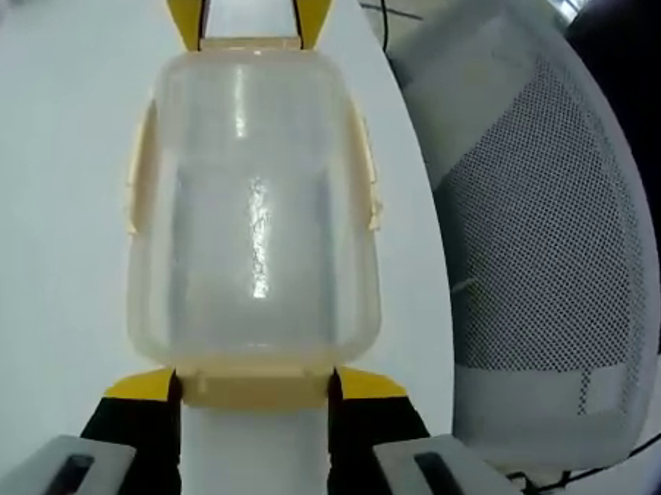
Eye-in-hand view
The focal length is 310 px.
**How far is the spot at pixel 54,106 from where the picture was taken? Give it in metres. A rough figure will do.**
0.19 m

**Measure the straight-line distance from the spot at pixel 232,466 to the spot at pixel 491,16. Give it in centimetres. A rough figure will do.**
45 cm

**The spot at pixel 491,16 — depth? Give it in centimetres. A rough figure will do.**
22 cm

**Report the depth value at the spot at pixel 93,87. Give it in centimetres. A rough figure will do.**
21 cm

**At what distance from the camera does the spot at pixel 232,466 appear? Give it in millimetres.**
168 mm

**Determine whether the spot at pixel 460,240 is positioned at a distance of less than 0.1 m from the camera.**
Nope

